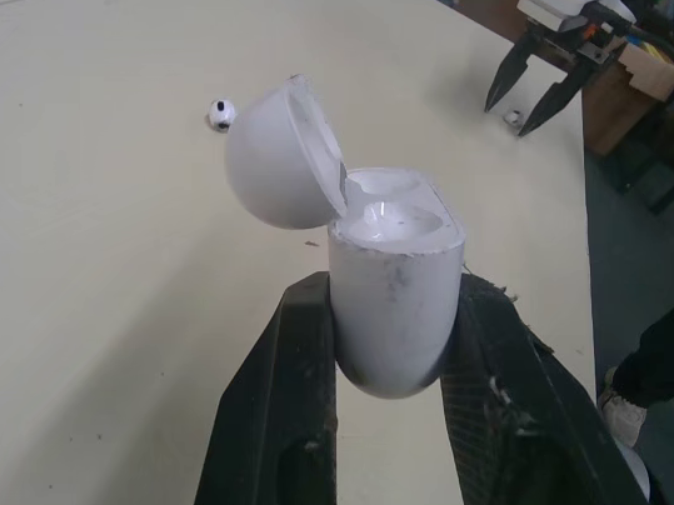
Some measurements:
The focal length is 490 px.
The spot at (311, 364) or the spot at (673, 31): which one is farther away from the camera? Answer: spot at (673, 31)
Guess how far the lid near (280, 155) is from the lens. Give it in inches. Answer: 2.7
how far away is the spot at (124, 454) from the camera in this shot
Give it in inches. Answer: 5.7
What distance separates the spot at (304, 208) from the camera in inches? Answer: 2.9
